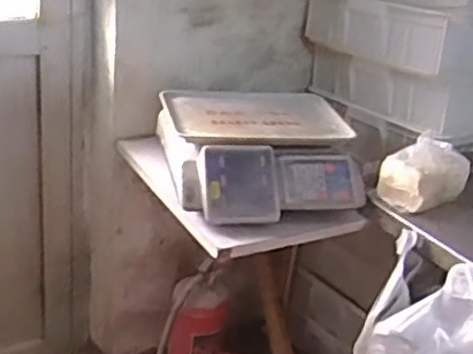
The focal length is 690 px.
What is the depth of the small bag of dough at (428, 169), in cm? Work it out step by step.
Opposite edges: (378, 174), (470, 174)
Physical size ≈ 16.3 cm
Apparent size = 470 - 378 = 92 px
Depth = focal length * physical size / apparent size = 690 * 16.3 / 92 = 122.2 cm
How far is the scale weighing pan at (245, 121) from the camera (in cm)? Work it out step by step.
Opposite edges: (169, 118), (344, 120)
Physical size ≈ 33.3 cm
Apparent size = sqrt((344 - 169)^2 + (120 - 118)^2) = 175 px
Depth = focal length * physical size / apparent size = 690 * 33.3 / 175 = 131.3 cm
